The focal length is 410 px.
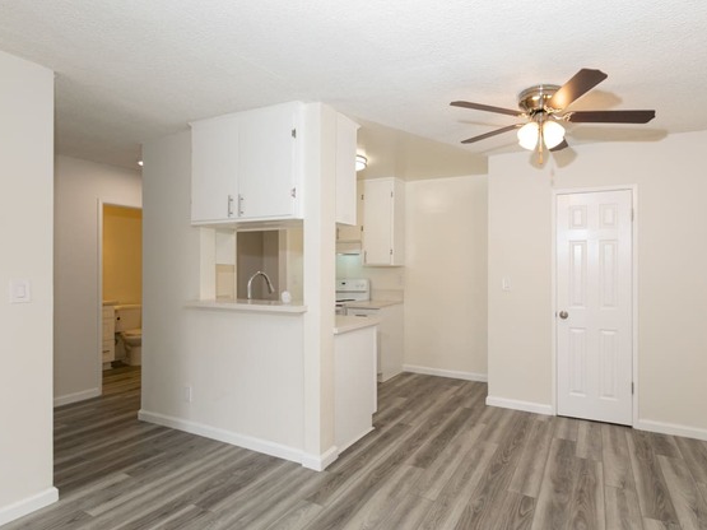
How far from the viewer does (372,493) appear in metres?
2.45

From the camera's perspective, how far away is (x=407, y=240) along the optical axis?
5385 millimetres

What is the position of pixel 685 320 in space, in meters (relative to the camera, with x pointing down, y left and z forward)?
(0.45, -2.68, 3.14)

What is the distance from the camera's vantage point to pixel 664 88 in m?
2.36

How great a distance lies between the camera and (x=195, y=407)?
3.40 meters

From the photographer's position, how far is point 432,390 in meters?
4.50

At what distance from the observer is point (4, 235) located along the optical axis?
89.8 inches

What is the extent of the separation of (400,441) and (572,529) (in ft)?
4.45

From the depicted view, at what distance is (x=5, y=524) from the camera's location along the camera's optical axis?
2236mm

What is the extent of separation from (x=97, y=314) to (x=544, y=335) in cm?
464

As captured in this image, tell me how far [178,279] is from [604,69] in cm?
339

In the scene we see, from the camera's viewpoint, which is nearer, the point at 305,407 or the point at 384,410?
the point at 305,407

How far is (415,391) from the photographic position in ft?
14.6

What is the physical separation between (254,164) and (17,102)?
129 cm

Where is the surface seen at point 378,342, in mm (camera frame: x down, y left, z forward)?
(924, -316, 4892)

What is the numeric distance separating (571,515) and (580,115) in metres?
2.21

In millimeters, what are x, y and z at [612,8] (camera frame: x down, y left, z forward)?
(-1065, -1075, 1636)

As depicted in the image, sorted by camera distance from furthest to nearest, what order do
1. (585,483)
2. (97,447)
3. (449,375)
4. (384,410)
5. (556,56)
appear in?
(449,375) > (384,410) > (97,447) > (585,483) > (556,56)

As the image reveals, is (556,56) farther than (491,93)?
No

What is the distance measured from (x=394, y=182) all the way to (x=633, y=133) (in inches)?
102

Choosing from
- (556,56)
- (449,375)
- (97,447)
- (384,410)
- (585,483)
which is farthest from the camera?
(449,375)

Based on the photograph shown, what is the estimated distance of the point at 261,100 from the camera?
278cm

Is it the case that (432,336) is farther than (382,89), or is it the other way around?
(432,336)
